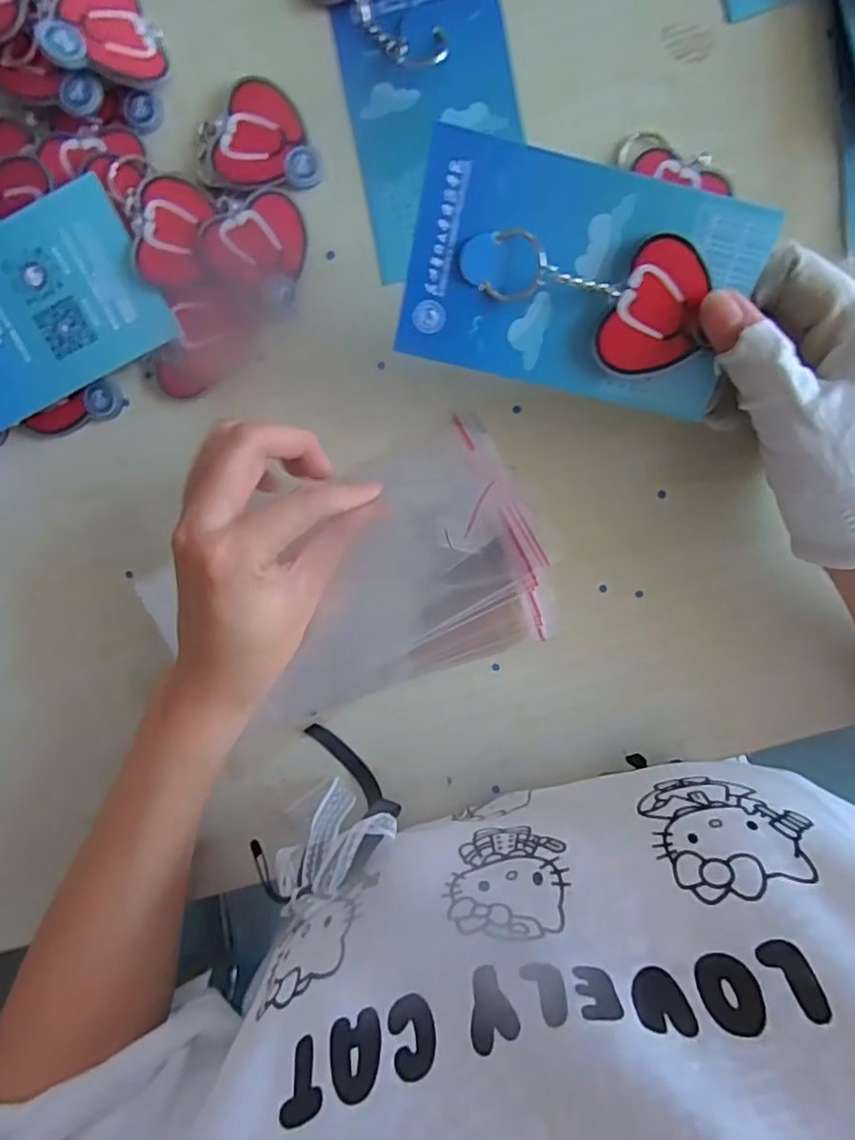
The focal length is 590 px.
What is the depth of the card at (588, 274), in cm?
23.0
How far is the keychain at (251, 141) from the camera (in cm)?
28.1
